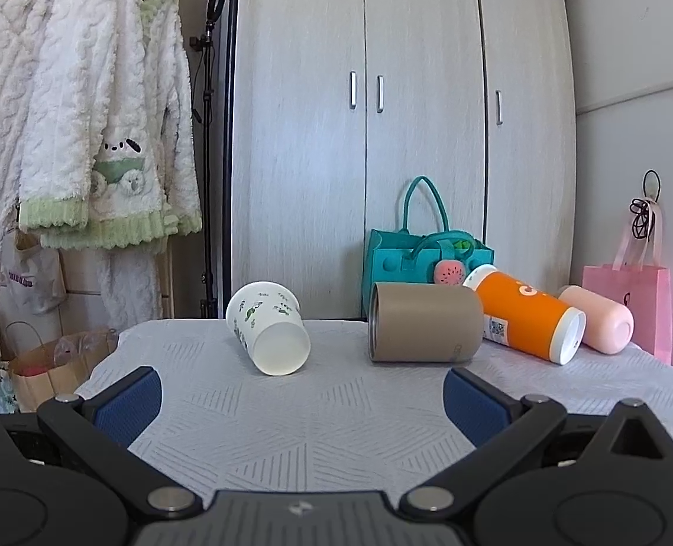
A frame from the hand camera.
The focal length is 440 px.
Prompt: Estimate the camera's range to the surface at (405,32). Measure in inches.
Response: 41.6 inches

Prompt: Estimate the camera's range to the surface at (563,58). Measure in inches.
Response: 45.5 inches

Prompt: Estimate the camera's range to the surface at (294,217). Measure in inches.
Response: 43.1 inches

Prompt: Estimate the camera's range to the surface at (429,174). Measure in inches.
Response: 44.8 inches

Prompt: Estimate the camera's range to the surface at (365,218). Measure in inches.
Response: 44.4 inches

